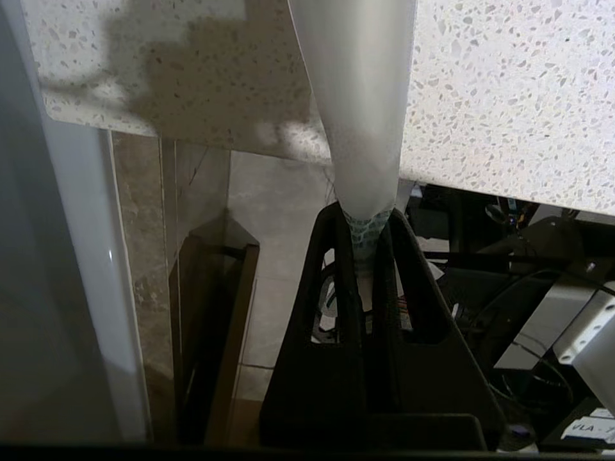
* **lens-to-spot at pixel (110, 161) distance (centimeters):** 54.6
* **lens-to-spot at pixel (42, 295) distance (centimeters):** 117.0
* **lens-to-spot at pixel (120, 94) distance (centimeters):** 23.9
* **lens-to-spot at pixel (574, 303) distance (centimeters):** 42.1
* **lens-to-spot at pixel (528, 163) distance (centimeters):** 25.4
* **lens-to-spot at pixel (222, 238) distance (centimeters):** 128.4
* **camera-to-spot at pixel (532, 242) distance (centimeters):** 54.7
